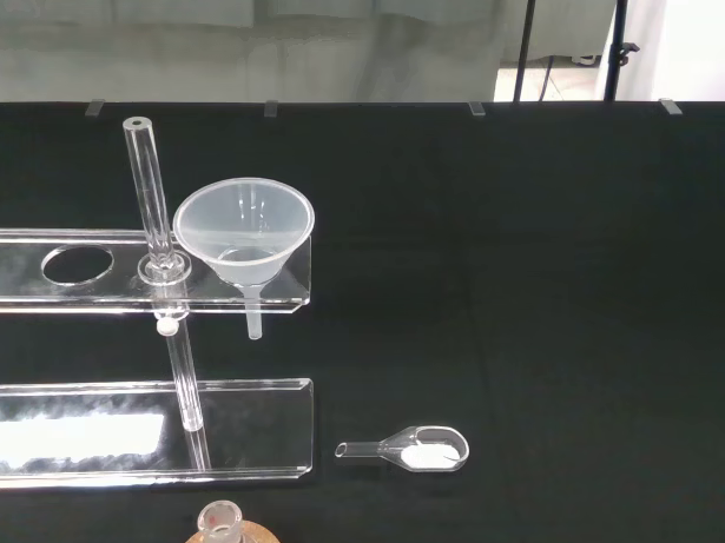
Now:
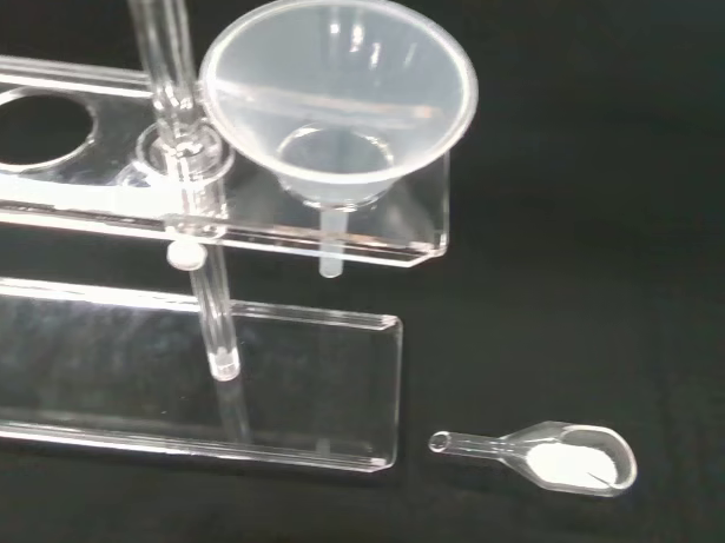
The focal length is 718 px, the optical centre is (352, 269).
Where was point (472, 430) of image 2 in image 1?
[364, 444]
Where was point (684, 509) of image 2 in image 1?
[505, 476]
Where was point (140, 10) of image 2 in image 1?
[142, 195]
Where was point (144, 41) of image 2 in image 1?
[143, 212]
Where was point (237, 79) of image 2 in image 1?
[192, 227]
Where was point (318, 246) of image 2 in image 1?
[244, 306]
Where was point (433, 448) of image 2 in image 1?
[336, 454]
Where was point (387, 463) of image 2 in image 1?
[307, 468]
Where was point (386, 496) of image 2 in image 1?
[308, 490]
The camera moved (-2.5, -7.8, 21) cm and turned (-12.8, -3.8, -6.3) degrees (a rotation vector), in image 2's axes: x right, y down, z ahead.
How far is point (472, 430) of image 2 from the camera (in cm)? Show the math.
In image 1: (364, 444)
Lens distortion: small
Without the rotation = (364, 444) rotated by (12.8, 3.8, 6.3) degrees = (401, 284)
Parallax in y = 284 - 430 = -146 px
Pixels from centre = 284 - 269 = 15 px
Depth = (focal length * move down - pixels from centre * move ahead) / parallax = (718 * (-7.8) - 15 * 21) / (-146) = (-5600.4 - 315) / (-146) = -5915.4 / (-146) = 40.5 cm
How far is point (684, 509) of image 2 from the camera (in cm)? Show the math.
In image 1: (505, 476)
Lens distortion: small
Without the rotation = (505, 476) rotated by (12.8, 3.8, 6.3) degrees = (534, 330)
Parallax in y = 330 - 509 = -179 px
Pixels from centre = 330 - 269 = 61 px
Depth = (focal length * move down - pixels from centre * move ahead) / parallax = (718 * (-7.8) - 61 * 21) / (-179) = (-5600.4 - 1281) / (-179) = -6881.4 / (-179) = 38.4 cm
